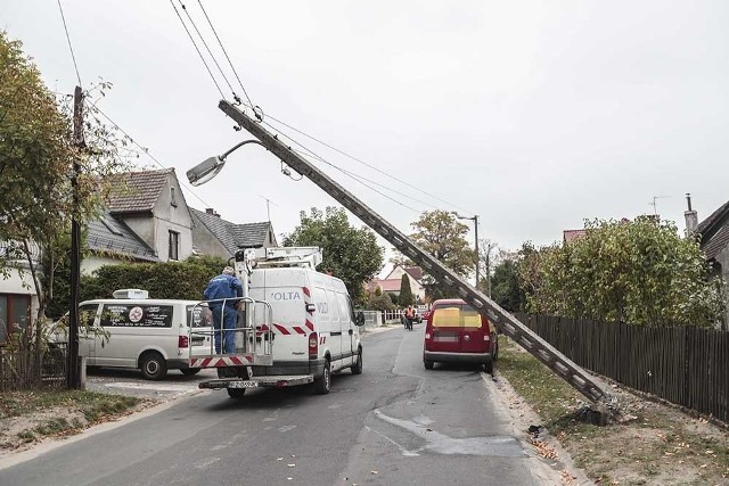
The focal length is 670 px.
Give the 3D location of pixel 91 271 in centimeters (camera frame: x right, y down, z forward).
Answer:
(-927, 97, 2269)

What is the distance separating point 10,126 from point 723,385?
10771 mm

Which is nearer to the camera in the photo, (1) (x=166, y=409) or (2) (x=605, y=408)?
(2) (x=605, y=408)

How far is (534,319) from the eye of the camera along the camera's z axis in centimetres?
2406

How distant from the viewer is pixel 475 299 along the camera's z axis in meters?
10.9

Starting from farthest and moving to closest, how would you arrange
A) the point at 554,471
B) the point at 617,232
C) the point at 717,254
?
the point at 717,254 > the point at 617,232 > the point at 554,471

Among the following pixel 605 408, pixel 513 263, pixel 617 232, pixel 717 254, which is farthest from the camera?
pixel 513 263

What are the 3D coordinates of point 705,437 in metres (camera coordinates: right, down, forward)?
(4.01, 2.29, 7.84)

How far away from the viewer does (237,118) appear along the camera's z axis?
584 inches

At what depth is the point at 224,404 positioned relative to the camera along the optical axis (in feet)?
40.5

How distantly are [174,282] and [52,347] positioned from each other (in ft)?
25.7

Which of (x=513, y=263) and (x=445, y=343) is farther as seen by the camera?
(x=513, y=263)

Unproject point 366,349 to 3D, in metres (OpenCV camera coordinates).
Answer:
(0.07, 4.33, 26.98)

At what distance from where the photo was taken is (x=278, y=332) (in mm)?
12234

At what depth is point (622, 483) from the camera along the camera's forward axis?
6285mm

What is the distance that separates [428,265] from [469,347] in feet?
21.1

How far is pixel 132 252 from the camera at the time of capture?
26172 mm

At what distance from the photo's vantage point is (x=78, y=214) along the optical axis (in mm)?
12008

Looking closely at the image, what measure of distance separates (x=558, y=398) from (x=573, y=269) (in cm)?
598

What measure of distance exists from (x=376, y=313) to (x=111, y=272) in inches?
1502

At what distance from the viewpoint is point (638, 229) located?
47.2 ft

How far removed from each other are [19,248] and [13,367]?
218 cm

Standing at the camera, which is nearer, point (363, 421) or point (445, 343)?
point (363, 421)
